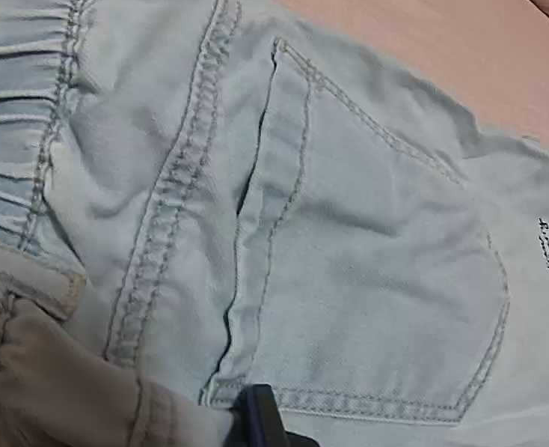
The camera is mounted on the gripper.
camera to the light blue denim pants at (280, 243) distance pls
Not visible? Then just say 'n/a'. 13 cm
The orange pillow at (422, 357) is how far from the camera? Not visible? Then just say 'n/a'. n/a
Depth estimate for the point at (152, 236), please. 10 cm
